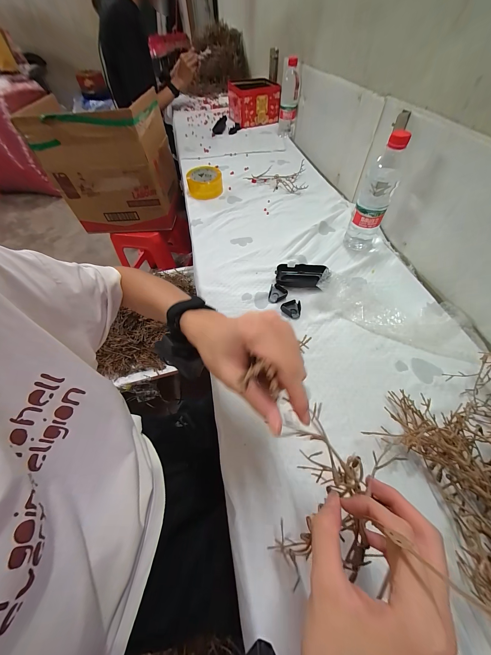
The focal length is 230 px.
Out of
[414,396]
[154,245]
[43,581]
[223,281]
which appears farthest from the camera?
[154,245]

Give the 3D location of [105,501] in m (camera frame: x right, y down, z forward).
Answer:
(-0.182, 0.227, 0.302)

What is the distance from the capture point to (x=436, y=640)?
0.391 feet

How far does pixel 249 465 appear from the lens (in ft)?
1.020

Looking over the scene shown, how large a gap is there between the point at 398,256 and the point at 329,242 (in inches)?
6.35

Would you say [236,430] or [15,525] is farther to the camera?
[236,430]

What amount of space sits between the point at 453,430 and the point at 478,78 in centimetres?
52.6

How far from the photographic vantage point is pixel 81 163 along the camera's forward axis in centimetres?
89.8

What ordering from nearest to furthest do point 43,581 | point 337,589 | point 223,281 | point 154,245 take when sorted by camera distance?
point 337,589
point 43,581
point 223,281
point 154,245

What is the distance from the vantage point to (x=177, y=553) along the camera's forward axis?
0.355 meters

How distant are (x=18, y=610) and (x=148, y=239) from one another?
4.144 ft

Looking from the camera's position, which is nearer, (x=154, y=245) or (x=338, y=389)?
(x=338, y=389)

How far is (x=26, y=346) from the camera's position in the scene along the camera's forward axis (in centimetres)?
23.5

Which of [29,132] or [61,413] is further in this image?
[29,132]

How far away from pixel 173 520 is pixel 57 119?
1.237 metres

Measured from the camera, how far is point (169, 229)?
45.29 inches

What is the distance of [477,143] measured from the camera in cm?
37.4

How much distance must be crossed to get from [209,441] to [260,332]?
0.426 metres

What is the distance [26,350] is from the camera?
0.771 feet

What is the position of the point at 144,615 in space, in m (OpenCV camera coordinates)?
(-0.129, 0.370, 0.297)

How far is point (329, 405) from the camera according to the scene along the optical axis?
0.357 m

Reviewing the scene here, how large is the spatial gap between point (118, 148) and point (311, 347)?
40.98 inches

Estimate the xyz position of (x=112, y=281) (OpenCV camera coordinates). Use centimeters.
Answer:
(-19.7, -6.8, 34.2)
